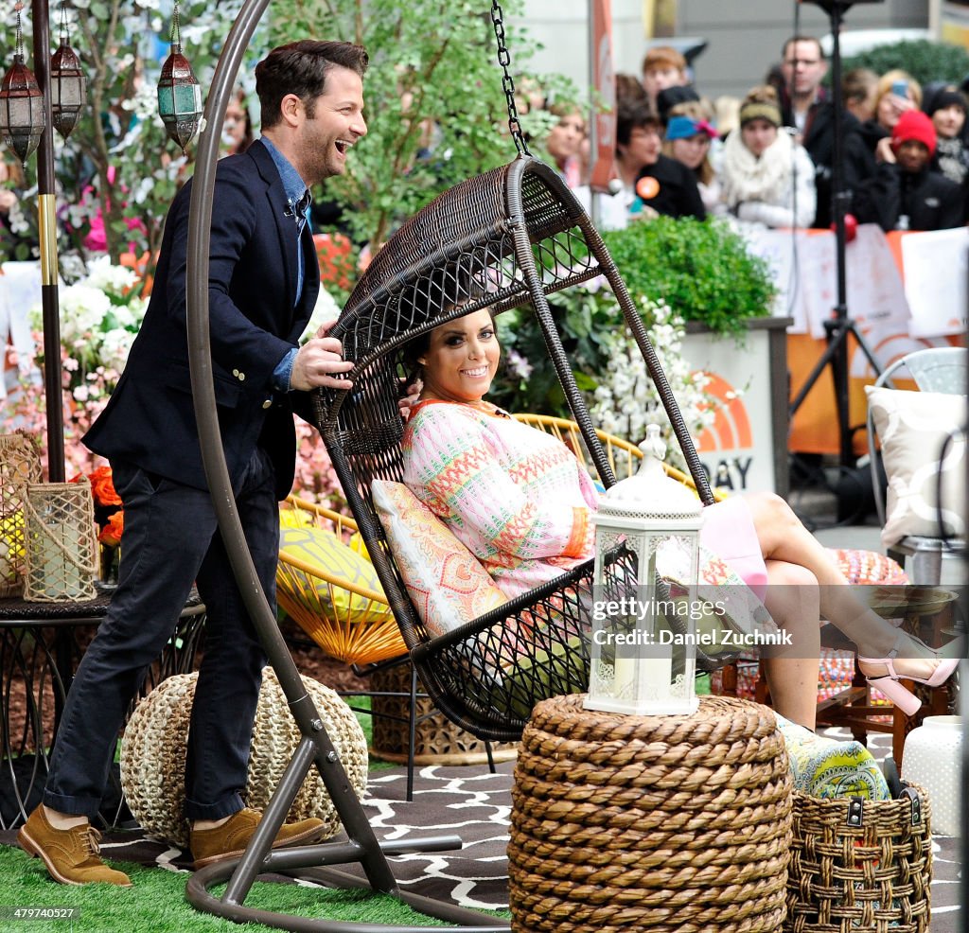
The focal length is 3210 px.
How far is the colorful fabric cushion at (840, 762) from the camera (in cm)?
542.2
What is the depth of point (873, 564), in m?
8.742
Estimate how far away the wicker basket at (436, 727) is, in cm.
857.0
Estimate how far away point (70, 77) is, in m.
7.926
